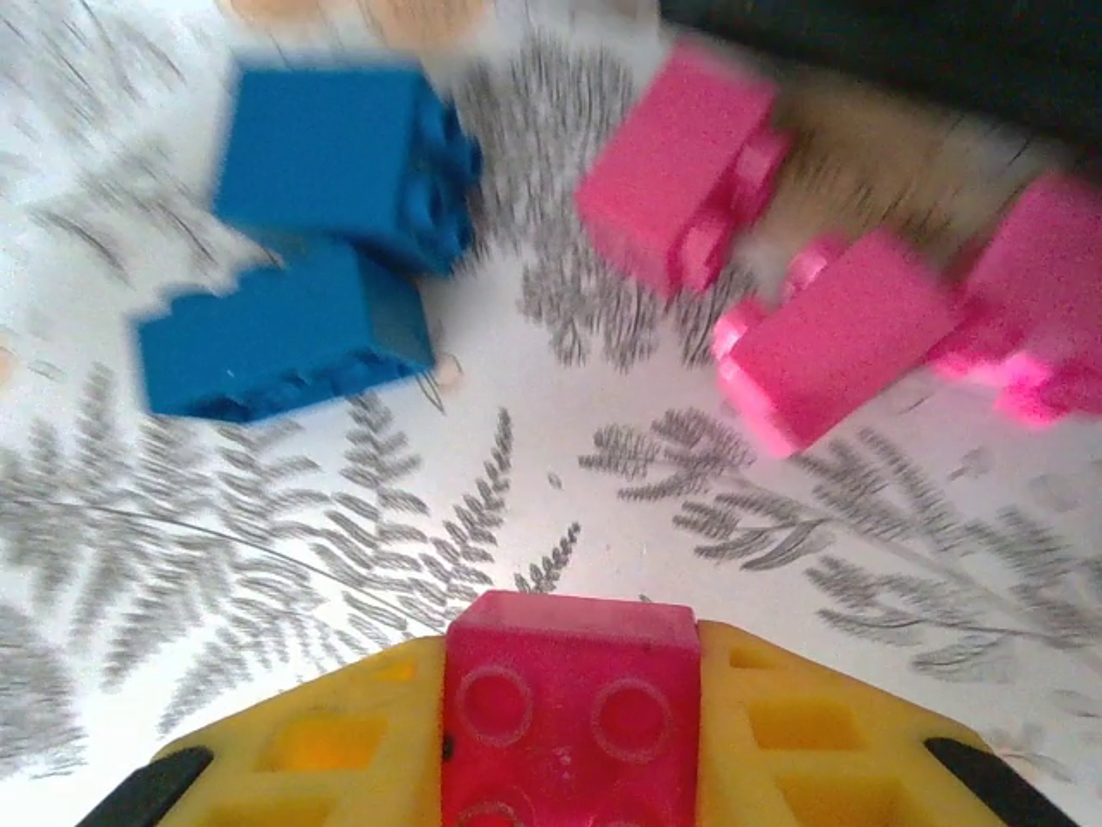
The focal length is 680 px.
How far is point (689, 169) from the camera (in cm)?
10.9
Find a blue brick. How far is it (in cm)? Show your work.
Location: (319, 328)
Endpoints: (145, 371), (419, 295)
Apparent size = sqrt((419 - 145)^2 + (371 - 295)^2) = 284 px
Real size: about 5.4 cm
Distance from the camera = focal length * real size / apparent size = 680 * 5.4 / 284 = 12.9 cm
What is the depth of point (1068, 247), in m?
0.096
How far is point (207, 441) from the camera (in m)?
0.157
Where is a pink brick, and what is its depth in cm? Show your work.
Location: (572, 693)
Endpoints: (445, 709), (698, 714)
Apparent size = sqrt((698 - 445)^2 + (714 - 709)^2) = 253 px
Real size: about 2.7 cm
Distance from the camera = focal length * real size / apparent size = 680 * 2.7 / 253 = 7.3 cm
